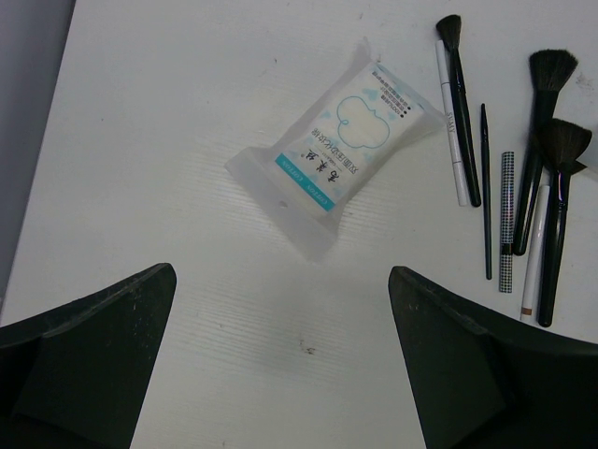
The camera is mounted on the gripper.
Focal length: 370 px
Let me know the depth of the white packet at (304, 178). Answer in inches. Around 11.8 in
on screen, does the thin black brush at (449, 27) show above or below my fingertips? Above
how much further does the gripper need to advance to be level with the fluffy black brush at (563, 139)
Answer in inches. Around 7.2 in
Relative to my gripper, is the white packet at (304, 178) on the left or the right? Right
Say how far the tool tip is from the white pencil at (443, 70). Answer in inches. Around 11.1 in
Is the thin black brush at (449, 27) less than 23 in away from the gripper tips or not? Yes
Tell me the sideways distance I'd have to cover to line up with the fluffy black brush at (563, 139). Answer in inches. Right by 9.5 in
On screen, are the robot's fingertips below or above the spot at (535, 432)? Above
